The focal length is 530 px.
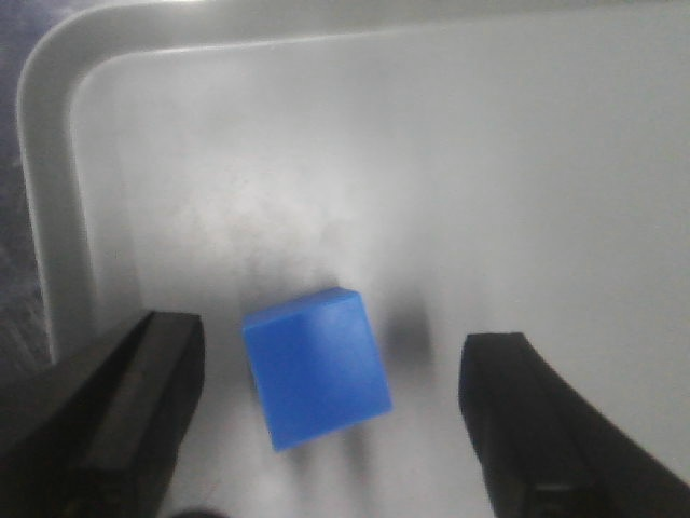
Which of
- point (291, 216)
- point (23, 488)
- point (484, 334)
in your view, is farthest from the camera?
point (291, 216)

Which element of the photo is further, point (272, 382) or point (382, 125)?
point (382, 125)

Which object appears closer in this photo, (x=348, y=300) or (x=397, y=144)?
(x=348, y=300)

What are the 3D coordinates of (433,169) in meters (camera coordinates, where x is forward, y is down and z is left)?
(0.195, -0.024, -0.036)

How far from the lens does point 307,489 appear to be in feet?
0.600

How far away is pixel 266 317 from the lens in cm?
15.1

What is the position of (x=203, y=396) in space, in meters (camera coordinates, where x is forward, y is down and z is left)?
(0.176, 0.053, 0.043)

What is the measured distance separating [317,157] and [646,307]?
0.141 meters

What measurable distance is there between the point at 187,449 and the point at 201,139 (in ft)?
0.332

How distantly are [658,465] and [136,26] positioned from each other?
0.571 feet

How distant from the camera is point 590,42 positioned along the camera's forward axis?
212 millimetres

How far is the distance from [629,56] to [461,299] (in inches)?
4.68

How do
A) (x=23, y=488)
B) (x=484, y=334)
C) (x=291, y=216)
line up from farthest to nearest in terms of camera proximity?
(x=291, y=216) → (x=484, y=334) → (x=23, y=488)

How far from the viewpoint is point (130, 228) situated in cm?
17.3

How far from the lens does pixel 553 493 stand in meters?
0.072

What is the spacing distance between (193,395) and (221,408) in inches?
2.74

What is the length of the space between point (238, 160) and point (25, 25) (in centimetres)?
7.7

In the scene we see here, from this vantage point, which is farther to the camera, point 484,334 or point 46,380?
point 484,334

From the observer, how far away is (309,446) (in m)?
0.183

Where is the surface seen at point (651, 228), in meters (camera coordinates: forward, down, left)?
(0.213, -0.003, -0.124)

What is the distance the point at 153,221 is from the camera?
174 millimetres

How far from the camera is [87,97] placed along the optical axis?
16.9cm

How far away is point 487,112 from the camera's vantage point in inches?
7.90
